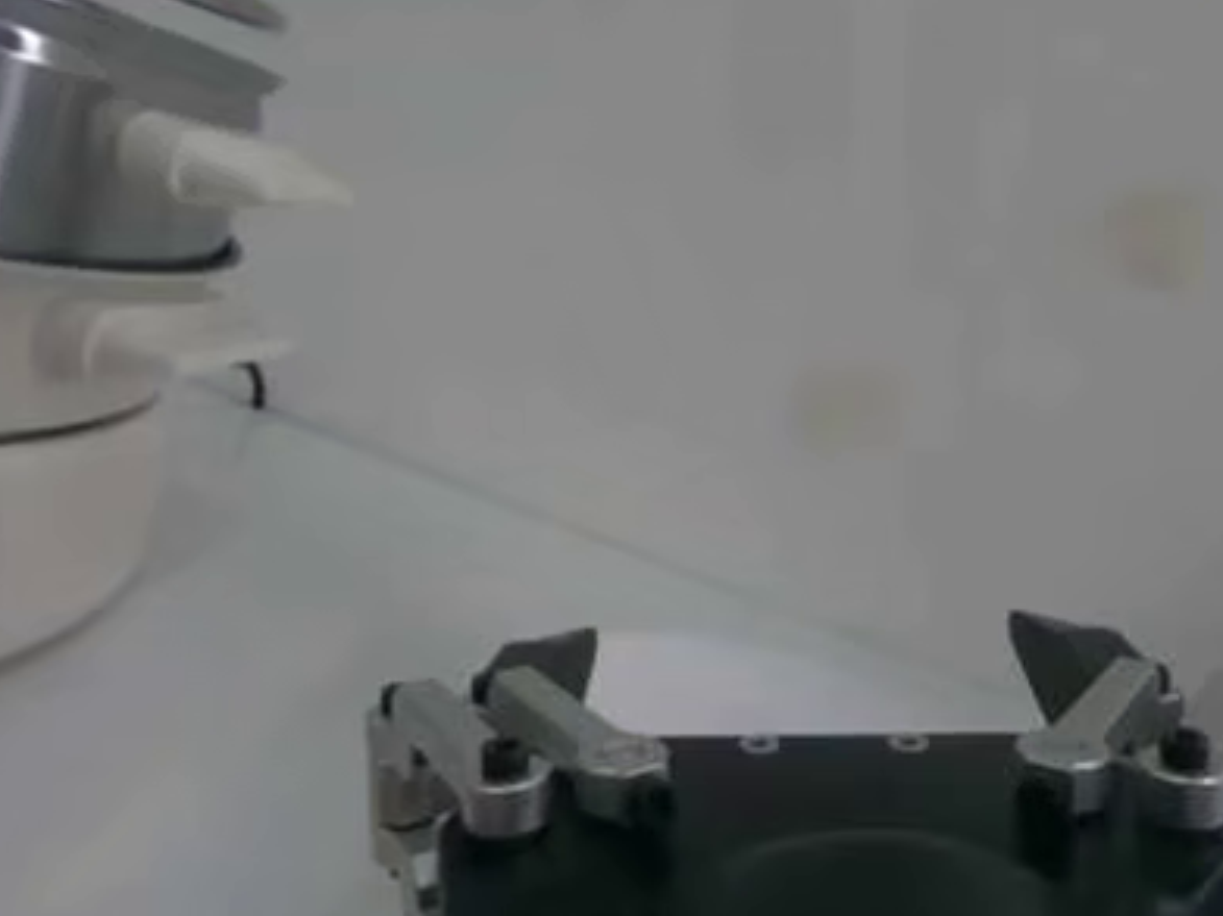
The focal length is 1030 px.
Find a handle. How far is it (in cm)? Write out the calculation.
Position in the image: (214, 167)
Edge pixels: (117, 142), (350, 205)
Size in the image = √((350 − 117)² + (205 − 142)²) = 241 px
True size ≈ 7.8 cm
Depth = focal length × true size ÷ size in the image = 1030 × 7.8 ÷ 241 = 33.3 cm
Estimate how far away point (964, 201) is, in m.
0.65
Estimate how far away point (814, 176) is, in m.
0.66
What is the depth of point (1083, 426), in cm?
67.1
